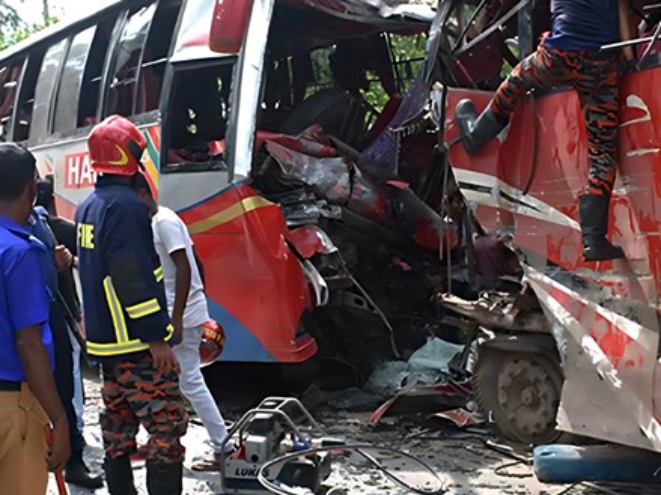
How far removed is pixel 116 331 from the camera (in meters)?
4.26

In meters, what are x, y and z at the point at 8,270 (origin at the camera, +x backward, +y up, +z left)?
(-3.10, -0.07, 1.06)

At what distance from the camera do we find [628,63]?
14.3ft

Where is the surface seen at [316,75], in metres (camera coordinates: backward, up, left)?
(-8.37, 1.52, 0.12)

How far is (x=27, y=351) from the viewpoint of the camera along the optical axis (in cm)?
310

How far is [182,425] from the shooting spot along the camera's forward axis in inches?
171

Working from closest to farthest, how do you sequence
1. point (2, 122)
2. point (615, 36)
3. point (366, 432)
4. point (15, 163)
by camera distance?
1. point (15, 163)
2. point (615, 36)
3. point (366, 432)
4. point (2, 122)

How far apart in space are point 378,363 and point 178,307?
117 inches

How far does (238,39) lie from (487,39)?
1.65 m

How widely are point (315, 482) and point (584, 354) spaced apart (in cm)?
152

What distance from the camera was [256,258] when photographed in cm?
643

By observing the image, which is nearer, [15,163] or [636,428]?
[15,163]

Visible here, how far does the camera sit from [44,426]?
10.7 ft

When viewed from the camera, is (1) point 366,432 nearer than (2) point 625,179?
No

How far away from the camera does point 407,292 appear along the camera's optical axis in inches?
302

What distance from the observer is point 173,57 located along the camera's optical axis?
6900mm

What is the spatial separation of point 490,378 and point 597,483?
1.05 metres

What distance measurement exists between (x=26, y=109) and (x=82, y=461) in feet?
18.1

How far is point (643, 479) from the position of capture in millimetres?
4892

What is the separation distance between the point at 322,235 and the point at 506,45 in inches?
68.9

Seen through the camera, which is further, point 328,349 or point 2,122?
point 2,122

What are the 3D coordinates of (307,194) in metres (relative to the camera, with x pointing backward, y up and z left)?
(-6.71, 0.37, 0.16)

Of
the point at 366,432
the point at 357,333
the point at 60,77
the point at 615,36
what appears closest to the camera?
the point at 615,36
